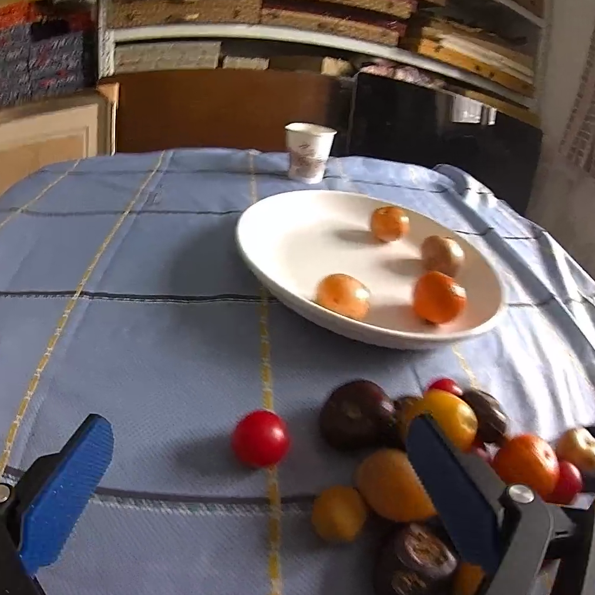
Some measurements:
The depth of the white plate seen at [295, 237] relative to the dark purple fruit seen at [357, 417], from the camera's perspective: farther.
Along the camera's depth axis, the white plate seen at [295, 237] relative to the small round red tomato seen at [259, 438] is farther.
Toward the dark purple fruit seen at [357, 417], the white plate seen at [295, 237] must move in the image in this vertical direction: down.
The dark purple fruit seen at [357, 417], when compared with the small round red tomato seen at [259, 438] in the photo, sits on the right.
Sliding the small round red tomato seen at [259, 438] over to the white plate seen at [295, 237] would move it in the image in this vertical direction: up.
